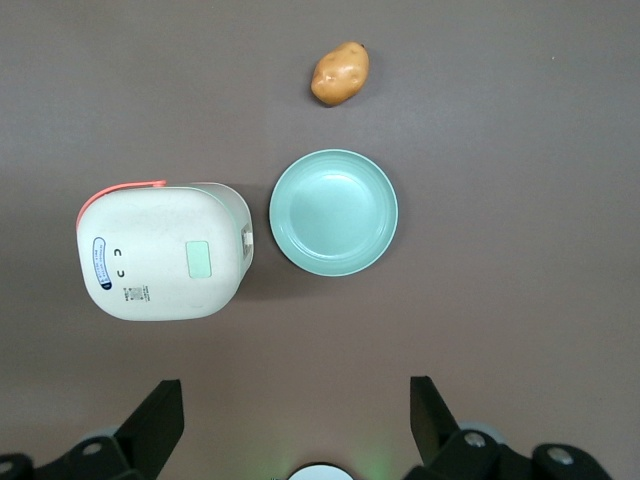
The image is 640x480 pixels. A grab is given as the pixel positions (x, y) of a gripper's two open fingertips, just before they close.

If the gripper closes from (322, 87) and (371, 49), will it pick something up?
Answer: No

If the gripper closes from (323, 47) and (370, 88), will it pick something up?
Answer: Yes

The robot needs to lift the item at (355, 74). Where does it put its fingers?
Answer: [[325, 49], [355, 103]]

